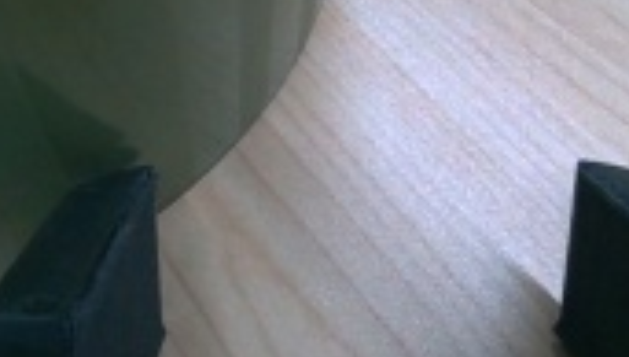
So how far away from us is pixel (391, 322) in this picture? Roughly 0.107 m.
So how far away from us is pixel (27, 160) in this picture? Roughly 0.078 m.
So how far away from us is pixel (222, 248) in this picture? Roughly 0.112 m.
